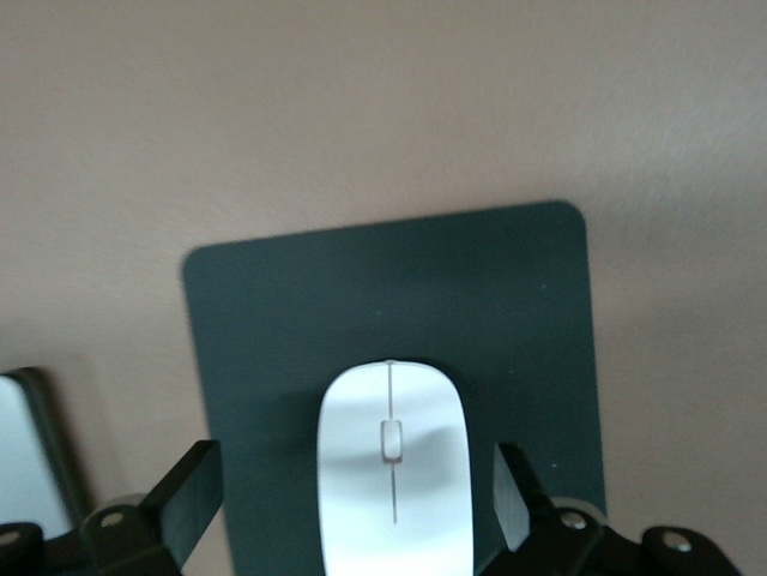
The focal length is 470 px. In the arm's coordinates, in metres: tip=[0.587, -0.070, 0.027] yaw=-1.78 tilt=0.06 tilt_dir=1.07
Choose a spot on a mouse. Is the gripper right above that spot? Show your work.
Mouse: pixel (391, 462)
Spot straight below the gripper: (361, 457)
Gap right in the picture ~ 0.012 m
Gap up in the picture ~ -0.003 m
Picture right, in the arm's axes = (cos(yaw), sin(yaw)) = (cos(-1.78), sin(-1.78)) = (-0.208, -0.978)
Picture up, in the arm's axes = (-sin(yaw), cos(yaw)) = (0.978, -0.208)
Move = gap right * picture right + gap up * picture up = 0.012 * (-0.208, -0.978) + (-0.003) * (0.978, -0.208) = (-0.005, -0.011) m
Target = tip + move = (0.587, -0.070) + (-0.005, -0.011) = (0.582, -0.081) m
Length of the move = sqrt((-0.005)**2 + (-0.011)**2) = 0.012 m
Lined up (within 0.02 m)? 0.012 < 0.02, so yes
